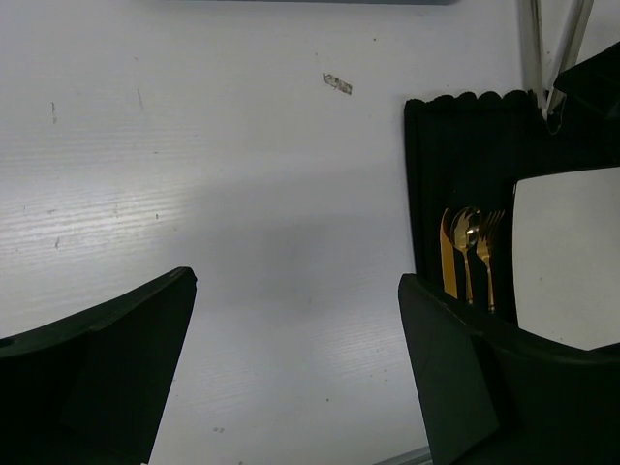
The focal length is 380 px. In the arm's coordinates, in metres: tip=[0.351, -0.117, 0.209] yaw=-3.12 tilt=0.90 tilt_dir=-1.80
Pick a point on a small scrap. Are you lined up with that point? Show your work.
Small scrap: pixel (337, 84)
Spot straight below the gripper: (238, 249)
Gap right in the image ≈ 0.091 m
Gap up in the image ≈ 0.154 m
Image right, in the arm's axes = (cos(yaw), sin(yaw)) = (cos(-3.12), sin(-3.12)) = (-1.000, -0.022)
Image up, in the arm's axes = (-sin(yaw), cos(yaw)) = (0.022, -1.000)
Move = gap right × image right + gap up × image up = 0.091 × (-1.000, -0.022) + 0.154 × (0.022, -1.000) = (-0.088, -0.156) m
New position = tip + move = (0.351, -0.117) + (-0.088, -0.156) = (0.263, -0.273) m
Length of the move = √((-0.088)² + (-0.156)²) = 0.179 m
Lined up (within 0.02 m)? 0.179 ≥ 0.02, so no
